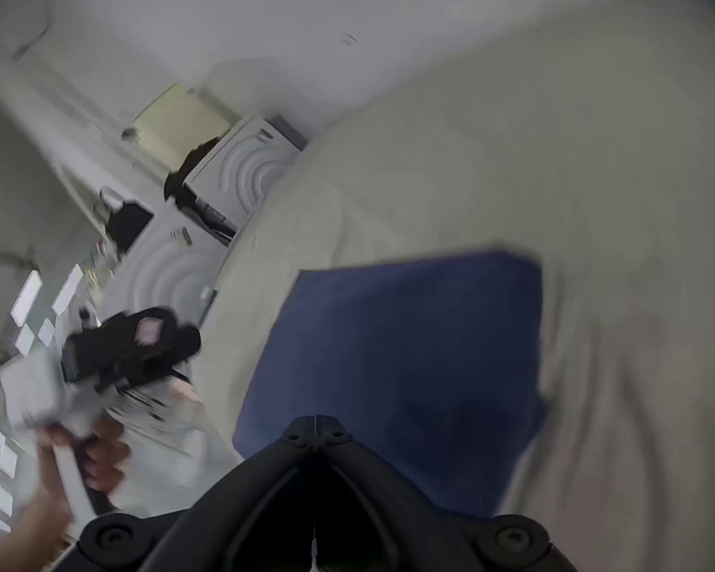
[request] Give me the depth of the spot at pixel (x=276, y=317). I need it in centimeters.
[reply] 37.9 centimeters
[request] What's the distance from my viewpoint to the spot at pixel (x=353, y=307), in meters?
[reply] 0.260 meters
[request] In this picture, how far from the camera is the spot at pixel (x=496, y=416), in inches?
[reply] 4.9 inches
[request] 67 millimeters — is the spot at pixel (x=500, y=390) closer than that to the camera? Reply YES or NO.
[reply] NO
